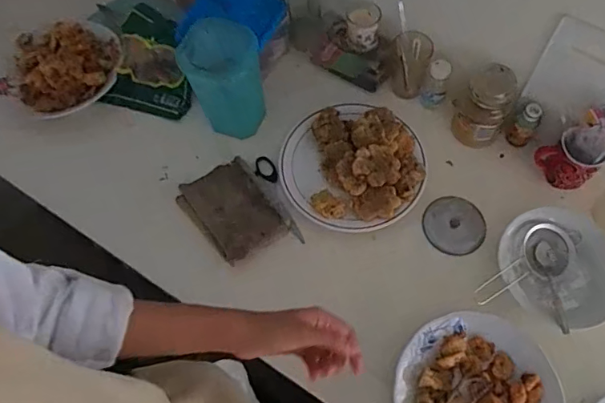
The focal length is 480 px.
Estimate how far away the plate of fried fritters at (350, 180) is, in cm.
72.8
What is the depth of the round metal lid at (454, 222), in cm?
71.0
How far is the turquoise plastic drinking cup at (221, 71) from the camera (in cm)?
72.8
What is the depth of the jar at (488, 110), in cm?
73.6
